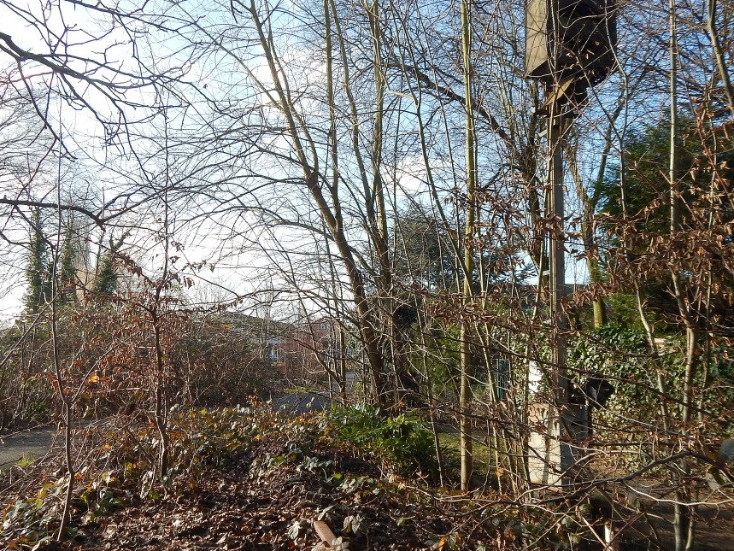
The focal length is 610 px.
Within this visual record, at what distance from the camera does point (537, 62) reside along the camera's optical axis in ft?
15.8

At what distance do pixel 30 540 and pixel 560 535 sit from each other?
372 cm

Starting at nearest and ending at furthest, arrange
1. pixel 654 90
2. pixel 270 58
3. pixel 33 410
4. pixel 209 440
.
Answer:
1. pixel 654 90
2. pixel 209 440
3. pixel 270 58
4. pixel 33 410

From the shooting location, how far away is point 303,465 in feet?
21.1

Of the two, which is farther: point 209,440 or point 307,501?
point 209,440

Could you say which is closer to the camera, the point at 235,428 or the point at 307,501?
the point at 307,501

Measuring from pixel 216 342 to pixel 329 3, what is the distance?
5145mm

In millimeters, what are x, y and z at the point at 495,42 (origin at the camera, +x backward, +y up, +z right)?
(-6029, 2281, 1245)

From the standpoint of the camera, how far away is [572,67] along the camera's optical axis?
15.0 feet

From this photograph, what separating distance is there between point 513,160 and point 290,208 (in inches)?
173

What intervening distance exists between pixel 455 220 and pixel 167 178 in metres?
3.33

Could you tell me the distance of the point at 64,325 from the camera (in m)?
10.0

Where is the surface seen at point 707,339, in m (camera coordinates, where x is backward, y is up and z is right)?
(-3.64, -0.37, 1.95)

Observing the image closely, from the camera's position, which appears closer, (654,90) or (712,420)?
(712,420)

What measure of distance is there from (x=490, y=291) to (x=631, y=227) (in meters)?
1.26

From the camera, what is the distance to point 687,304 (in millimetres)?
3547

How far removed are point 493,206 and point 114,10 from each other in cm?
263

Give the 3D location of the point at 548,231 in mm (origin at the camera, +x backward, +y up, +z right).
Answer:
(-3651, 261, 1057)

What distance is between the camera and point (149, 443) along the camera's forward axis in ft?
21.5

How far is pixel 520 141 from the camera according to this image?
562 cm

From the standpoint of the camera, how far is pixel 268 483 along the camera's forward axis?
605cm

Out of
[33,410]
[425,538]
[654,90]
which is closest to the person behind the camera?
[425,538]

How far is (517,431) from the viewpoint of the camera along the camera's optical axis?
4387 millimetres
